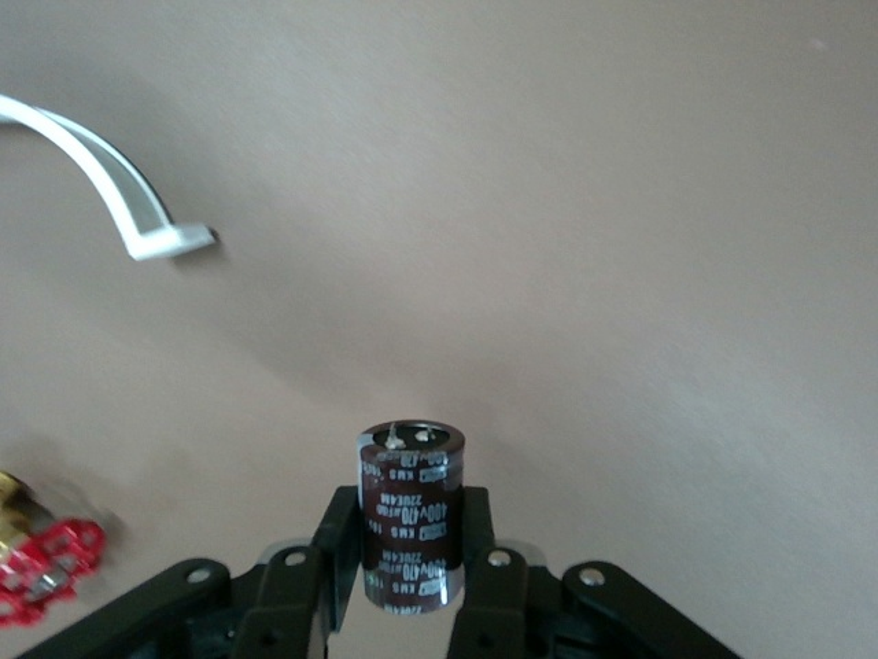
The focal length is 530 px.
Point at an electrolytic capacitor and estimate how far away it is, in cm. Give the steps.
Location: (410, 511)
Edge pixels: (410, 420), (410, 614)
Size in pixels = 614 − 420 = 194 px
True size ≈ 5.3 cm
Distance = focal length × true size / size in pixels = 530 × 5.3 / 194 = 14.5 cm
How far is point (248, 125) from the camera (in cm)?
23.4
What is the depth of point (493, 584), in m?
0.11
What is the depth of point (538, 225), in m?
0.24
